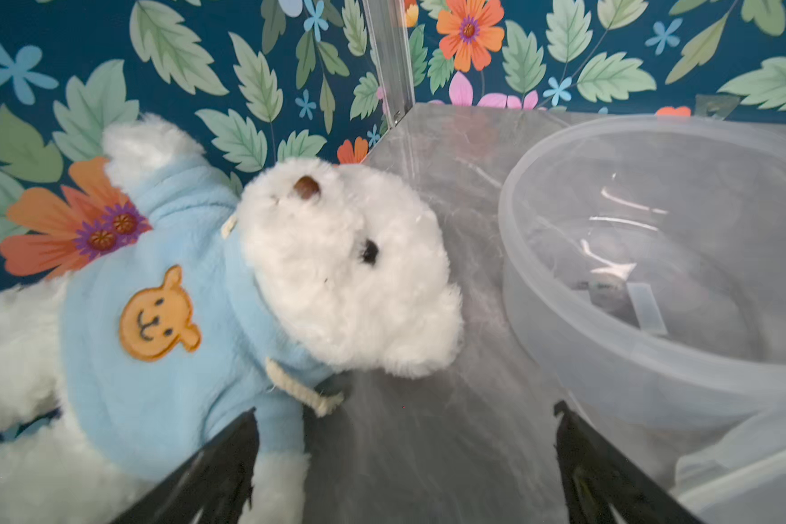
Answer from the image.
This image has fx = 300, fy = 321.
Along the approach axis, how far is the round box at pixel <672, 273> ahead of the jaws? (in cm)
about 11.4 cm
Estimate how far the round box at pixel <672, 273> sits to the left or right of the gripper tips. (in cm)
17.5 cm right
